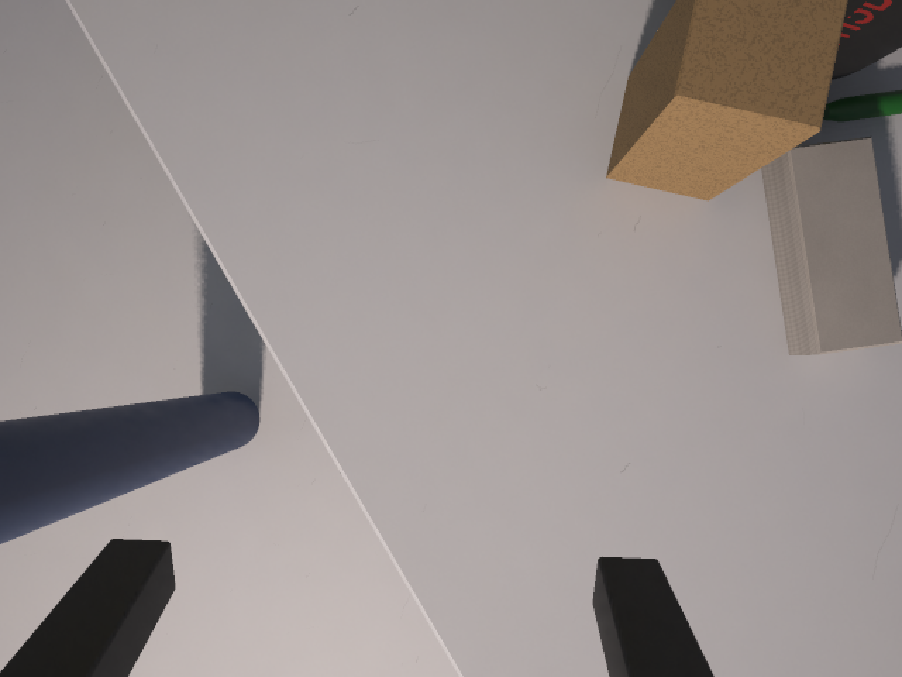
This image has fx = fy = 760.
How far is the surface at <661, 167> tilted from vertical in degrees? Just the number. 0
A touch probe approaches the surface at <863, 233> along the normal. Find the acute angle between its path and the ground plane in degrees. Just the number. 90
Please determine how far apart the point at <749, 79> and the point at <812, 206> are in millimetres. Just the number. 96
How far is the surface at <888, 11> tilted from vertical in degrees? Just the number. 0
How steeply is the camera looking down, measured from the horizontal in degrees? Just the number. 88
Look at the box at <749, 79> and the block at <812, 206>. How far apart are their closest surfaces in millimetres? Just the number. 19
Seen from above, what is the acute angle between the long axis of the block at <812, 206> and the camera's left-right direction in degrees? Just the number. 82
